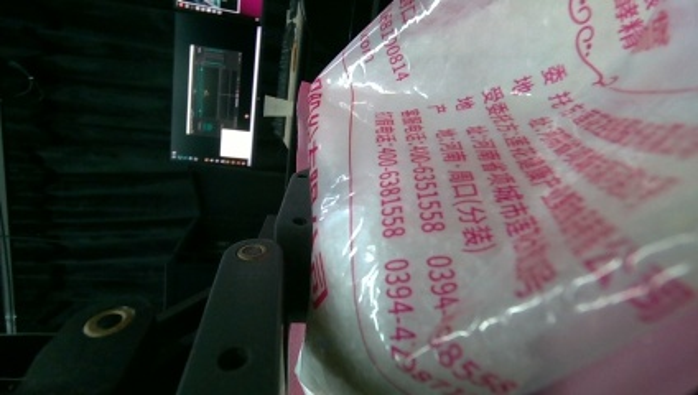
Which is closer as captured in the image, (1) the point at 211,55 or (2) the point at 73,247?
(1) the point at 211,55

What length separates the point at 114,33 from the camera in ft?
8.286

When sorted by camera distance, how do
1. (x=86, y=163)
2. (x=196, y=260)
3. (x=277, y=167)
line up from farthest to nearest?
1. (x=86, y=163)
2. (x=277, y=167)
3. (x=196, y=260)

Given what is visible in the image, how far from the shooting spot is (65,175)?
8.968 feet

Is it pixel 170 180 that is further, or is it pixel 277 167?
pixel 170 180

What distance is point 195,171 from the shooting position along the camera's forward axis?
2.410 metres

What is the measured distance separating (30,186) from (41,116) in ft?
1.836

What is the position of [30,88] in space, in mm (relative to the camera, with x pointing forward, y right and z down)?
(2530, -2273, -785)

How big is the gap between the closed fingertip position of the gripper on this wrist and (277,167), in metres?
2.326

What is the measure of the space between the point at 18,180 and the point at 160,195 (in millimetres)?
997

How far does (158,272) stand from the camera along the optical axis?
3.009 m

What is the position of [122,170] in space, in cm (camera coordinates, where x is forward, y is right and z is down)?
(279.3, -178.1, -21.8)

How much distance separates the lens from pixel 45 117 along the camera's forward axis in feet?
8.546

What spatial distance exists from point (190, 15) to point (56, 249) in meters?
2.197

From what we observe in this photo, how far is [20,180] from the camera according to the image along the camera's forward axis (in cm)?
268.5

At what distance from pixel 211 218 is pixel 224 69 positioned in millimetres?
1010

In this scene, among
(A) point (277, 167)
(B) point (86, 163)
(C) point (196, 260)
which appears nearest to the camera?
(C) point (196, 260)

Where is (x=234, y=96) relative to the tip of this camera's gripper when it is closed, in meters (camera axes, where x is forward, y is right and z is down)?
(2.102, -0.721, -0.634)

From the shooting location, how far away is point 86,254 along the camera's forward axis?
290.0 cm

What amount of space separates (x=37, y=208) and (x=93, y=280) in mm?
704

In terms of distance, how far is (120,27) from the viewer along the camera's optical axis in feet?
8.272

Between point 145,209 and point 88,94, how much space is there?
94.3 centimetres

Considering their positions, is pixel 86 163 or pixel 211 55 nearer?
pixel 211 55

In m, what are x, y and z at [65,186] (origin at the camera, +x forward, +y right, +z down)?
(2.754, -2.209, -0.088)

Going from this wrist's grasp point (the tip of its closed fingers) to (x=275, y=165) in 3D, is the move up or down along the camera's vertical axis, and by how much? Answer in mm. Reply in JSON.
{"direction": "up", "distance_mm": 218}

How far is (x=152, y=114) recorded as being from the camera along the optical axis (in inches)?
106.89
